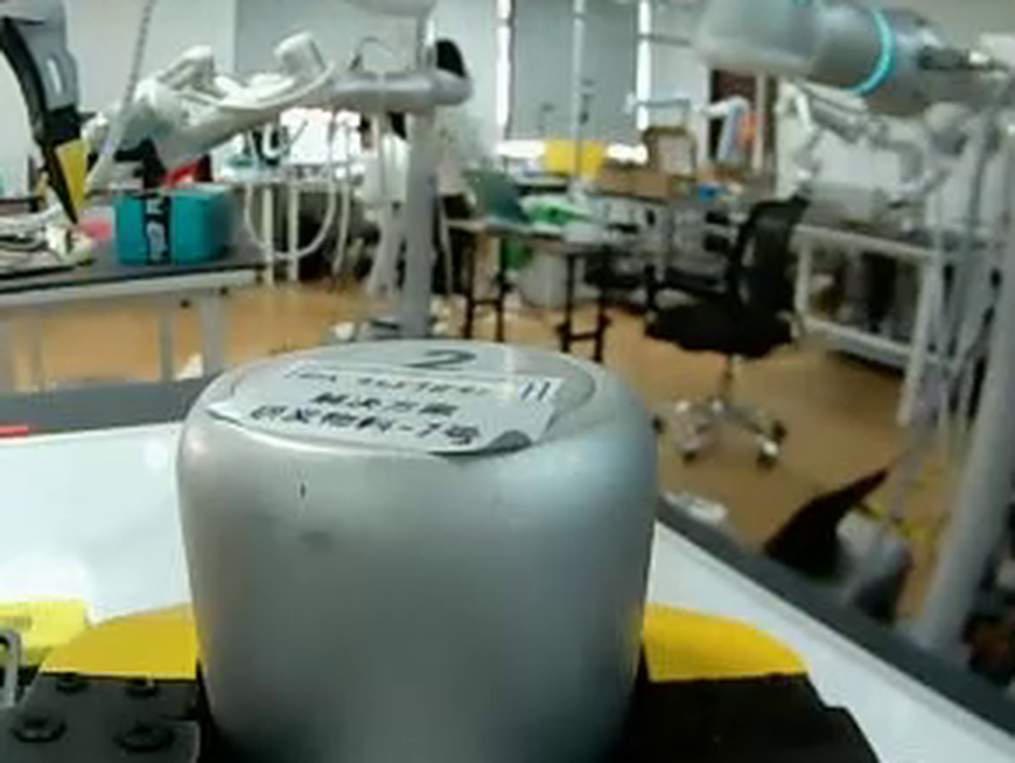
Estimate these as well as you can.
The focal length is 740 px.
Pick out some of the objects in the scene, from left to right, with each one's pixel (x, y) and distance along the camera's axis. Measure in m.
- teal box: [155, 225]; 1.614 m
- laptop: [495, 194]; 2.799 m
- yellow block: [680, 645]; 0.090 m
- black office chair: [740, 309]; 2.379 m

